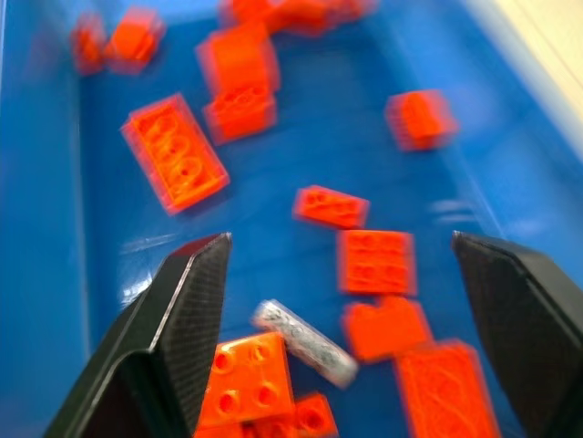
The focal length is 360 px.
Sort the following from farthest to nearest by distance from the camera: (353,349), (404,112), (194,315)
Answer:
(404,112) > (353,349) > (194,315)

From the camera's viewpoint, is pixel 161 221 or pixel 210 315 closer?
pixel 210 315

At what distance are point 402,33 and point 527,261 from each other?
0.209 meters

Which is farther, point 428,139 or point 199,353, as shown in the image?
point 428,139

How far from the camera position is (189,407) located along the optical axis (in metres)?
0.067

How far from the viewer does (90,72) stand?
222mm

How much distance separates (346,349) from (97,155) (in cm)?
16.9

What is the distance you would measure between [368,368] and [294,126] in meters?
0.138

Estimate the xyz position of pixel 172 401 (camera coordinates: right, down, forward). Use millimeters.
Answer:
(-20, 32, 63)

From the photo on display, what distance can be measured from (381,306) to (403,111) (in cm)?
11.6

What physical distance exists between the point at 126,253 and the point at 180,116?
0.081 meters

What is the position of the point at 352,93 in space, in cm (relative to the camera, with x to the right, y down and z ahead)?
(4.2, -7.9, 22.6)

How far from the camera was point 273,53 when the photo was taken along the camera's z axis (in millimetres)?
234

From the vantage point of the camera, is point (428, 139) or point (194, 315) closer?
point (194, 315)

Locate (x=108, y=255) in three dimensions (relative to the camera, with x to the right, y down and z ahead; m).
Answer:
(-0.090, 0.019, 0.181)

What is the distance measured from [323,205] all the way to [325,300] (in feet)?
0.159

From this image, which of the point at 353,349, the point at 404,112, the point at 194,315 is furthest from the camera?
the point at 404,112

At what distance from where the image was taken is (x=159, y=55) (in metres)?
0.230

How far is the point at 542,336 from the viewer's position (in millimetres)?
66

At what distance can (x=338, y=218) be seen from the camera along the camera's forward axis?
188 mm

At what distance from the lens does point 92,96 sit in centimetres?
21.6

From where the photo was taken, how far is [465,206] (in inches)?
7.78

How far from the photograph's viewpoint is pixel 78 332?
0.159 m
